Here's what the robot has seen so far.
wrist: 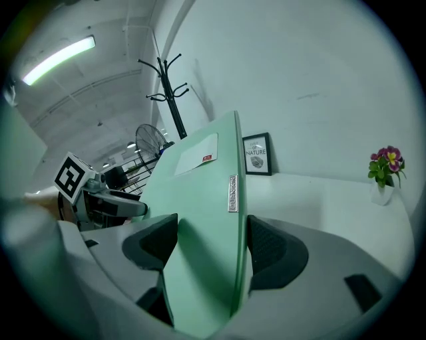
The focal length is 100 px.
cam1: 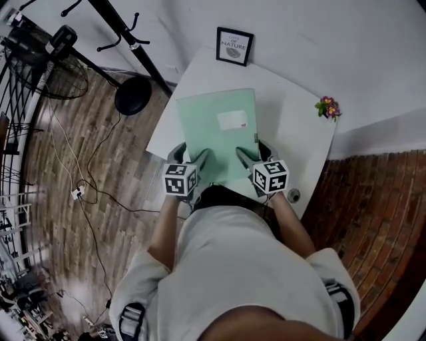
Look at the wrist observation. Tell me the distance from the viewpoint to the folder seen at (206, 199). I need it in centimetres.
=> 9.6 centimeters
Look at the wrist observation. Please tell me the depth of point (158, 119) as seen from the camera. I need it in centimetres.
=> 271.7 centimeters
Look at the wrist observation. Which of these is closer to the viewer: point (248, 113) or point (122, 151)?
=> Point (248, 113)
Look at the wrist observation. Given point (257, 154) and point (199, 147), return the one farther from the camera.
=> Point (257, 154)
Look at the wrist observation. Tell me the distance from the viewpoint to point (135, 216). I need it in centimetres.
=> 13.9 centimeters
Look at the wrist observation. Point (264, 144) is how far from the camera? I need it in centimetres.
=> 43.7 centimeters
